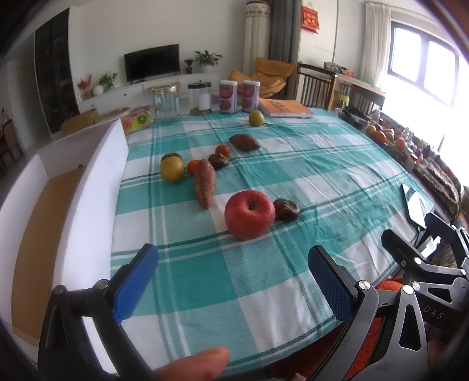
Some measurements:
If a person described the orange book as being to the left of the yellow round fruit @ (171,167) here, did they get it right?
no
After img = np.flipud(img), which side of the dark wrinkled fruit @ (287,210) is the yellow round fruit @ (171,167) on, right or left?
left
